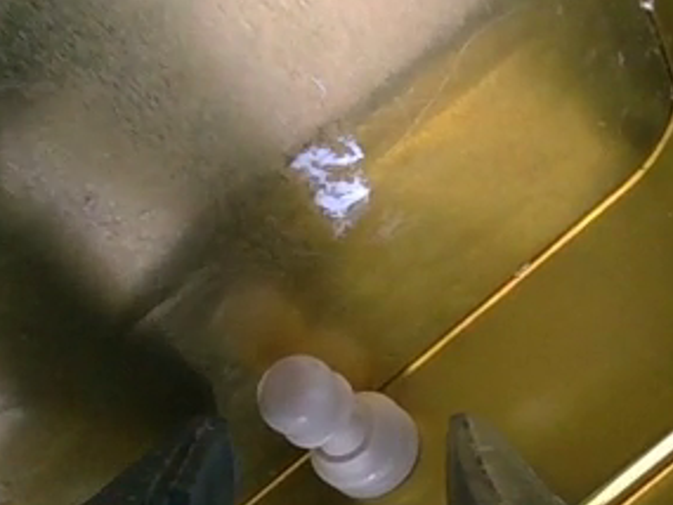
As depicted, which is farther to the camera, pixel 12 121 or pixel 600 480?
pixel 600 480

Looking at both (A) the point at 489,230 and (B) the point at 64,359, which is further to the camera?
(A) the point at 489,230

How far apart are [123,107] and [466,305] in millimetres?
72

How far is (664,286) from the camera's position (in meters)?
0.149

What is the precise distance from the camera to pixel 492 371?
0.158m

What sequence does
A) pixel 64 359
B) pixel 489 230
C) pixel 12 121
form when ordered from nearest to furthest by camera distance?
pixel 12 121 < pixel 64 359 < pixel 489 230

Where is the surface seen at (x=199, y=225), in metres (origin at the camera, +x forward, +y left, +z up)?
(0.126, 0.017, 0.003)

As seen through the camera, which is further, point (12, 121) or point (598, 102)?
point (598, 102)

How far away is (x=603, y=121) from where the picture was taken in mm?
150

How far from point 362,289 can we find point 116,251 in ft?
0.130

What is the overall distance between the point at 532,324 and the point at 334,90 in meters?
0.055

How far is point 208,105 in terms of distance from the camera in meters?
0.116

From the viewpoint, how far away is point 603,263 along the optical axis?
0.157 meters

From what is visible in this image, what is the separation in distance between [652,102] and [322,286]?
0.057m

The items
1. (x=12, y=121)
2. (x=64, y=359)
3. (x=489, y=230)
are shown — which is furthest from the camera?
(x=489, y=230)

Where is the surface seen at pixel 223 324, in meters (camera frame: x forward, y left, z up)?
(0.140, 0.015, -0.010)

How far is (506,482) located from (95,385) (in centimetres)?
5.7

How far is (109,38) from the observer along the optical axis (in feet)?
0.345

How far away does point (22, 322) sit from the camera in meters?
0.123

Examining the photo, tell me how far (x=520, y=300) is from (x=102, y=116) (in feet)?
0.254

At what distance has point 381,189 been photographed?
138 millimetres

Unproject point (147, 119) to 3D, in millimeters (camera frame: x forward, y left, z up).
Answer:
(113, 20, 14)

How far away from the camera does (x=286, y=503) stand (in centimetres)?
16.4
